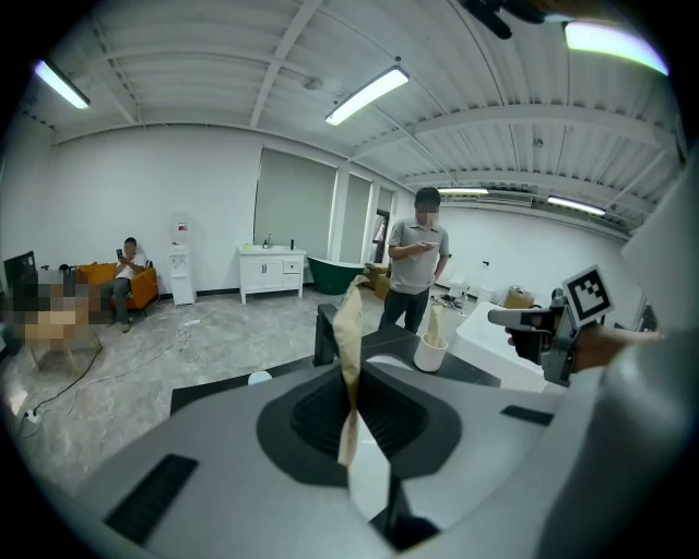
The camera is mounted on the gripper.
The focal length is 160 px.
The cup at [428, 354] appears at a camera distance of 0.43 meters.
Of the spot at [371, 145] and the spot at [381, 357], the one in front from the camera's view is the spot at [381, 357].
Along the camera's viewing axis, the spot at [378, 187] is 3.72 meters out.
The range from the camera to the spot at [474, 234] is 3.82 meters.
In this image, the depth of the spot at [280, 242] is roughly 2.85 meters.
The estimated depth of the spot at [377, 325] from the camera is 2.24 meters.
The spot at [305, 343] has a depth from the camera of 1.65 meters.
